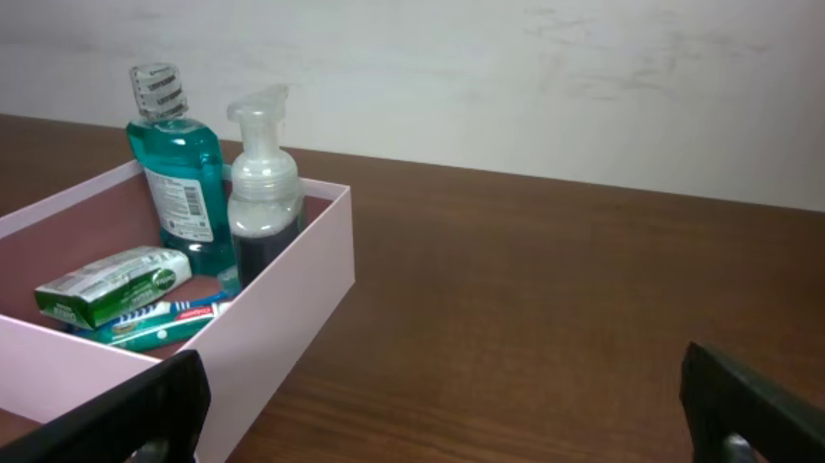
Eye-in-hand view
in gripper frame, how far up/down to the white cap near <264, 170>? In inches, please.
It's 1.2 inches down in the gripper's frame.

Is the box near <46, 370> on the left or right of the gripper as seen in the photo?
left

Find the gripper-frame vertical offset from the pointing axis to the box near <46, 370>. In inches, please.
It's 3.9 inches down in the gripper's frame.

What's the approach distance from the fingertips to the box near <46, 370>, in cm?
10.2 centimetres along the approach axis.

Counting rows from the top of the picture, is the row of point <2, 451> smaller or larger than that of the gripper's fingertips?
The row number is larger for point <2, 451>.

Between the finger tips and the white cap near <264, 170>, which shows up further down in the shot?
In the shot, the finger tips appear further down.

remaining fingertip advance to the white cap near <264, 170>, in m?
0.206 metres more.

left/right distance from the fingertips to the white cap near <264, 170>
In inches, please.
Maybe 4.2 inches to the left.

